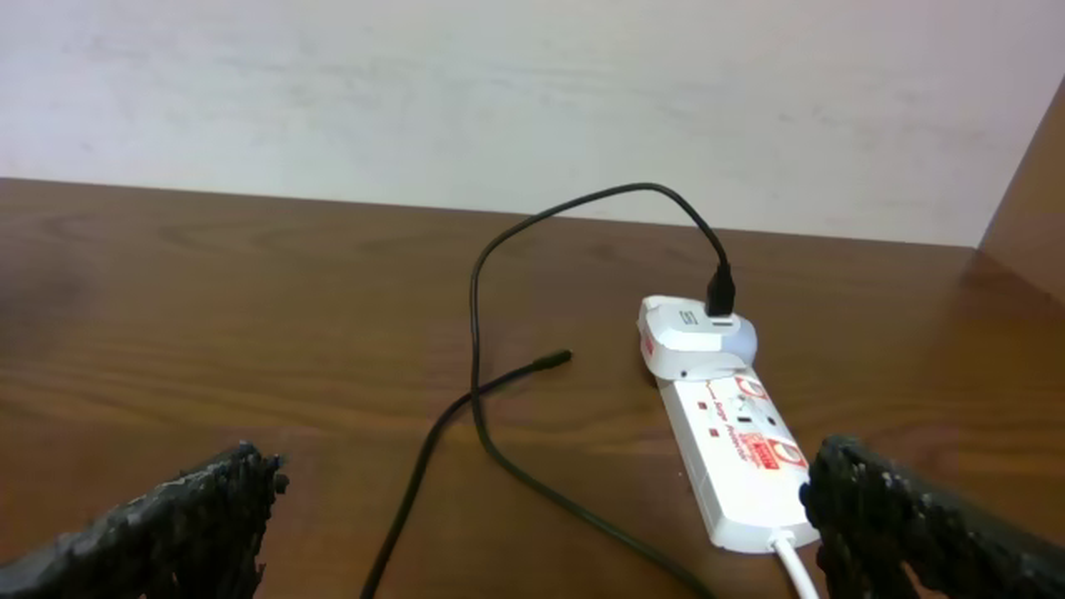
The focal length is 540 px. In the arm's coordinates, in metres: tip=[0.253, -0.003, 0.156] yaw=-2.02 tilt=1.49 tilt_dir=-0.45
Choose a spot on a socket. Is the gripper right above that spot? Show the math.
Socket: at (731, 441)
Spot straight below the gripper: below the picture
Gap right in the picture ~ 0.120 m
Gap up in the picture ~ 0.159 m
Picture right, in the arm's axes = (cos(yaw), sin(yaw)) = (cos(-2.02), sin(-2.02)) = (-0.434, -0.901)
Picture up, in the arm's axes = (-sin(yaw), cos(yaw)) = (0.901, -0.434)
Move = gap right * picture right + gap up * picture up = 0.120 * (-0.434, -0.901) + 0.159 * (0.901, -0.434) = (0.091, -0.177) m
New position = tip + move = (0.253, -0.003) + (0.091, -0.177) = (0.344, -0.180) m
Distance to move = sqrt(0.091**2 + (-0.177)**2) = 0.199 m
Lined up (within 0.02 m)? 0.199 >= 0.02, so no
